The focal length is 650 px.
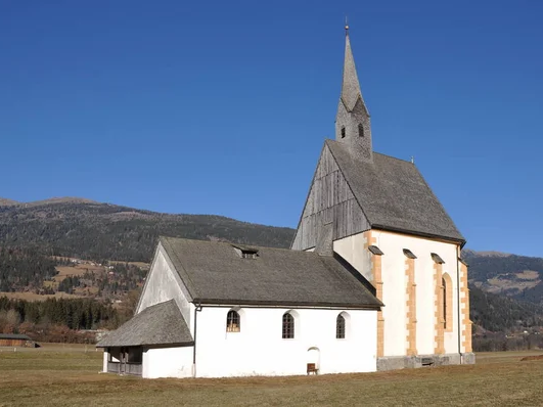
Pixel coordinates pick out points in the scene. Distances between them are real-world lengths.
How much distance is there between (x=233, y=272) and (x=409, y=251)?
1414cm

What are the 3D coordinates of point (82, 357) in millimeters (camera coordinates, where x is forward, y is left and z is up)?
(67995, 19624, -15974)

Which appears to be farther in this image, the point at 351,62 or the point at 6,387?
the point at 351,62

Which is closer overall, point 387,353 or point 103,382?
point 103,382

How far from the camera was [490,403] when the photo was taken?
75.7 ft

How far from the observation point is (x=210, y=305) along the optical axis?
36.5 meters

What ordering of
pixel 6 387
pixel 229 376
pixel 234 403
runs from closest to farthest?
pixel 234 403, pixel 6 387, pixel 229 376

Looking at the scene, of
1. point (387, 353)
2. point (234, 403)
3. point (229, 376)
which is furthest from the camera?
point (387, 353)

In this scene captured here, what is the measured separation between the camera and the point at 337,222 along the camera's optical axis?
4837 centimetres

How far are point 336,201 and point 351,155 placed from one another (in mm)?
4328

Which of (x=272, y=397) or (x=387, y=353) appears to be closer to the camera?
(x=272, y=397)

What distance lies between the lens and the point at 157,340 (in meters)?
34.9

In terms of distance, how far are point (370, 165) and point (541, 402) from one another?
100 feet

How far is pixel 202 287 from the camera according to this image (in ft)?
122

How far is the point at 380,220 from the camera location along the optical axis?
45690 millimetres

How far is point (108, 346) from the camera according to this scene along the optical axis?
3887 centimetres

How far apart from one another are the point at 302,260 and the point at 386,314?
6788 mm

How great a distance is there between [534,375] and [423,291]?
49.6ft

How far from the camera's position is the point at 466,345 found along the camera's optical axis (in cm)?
4969

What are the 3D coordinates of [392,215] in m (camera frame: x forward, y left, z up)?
(47.11, -8.76, -0.86)

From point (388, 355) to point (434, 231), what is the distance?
426 inches

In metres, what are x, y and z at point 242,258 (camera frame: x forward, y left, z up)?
(42.30, 1.85, -3.55)

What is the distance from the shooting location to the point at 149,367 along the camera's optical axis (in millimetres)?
34833
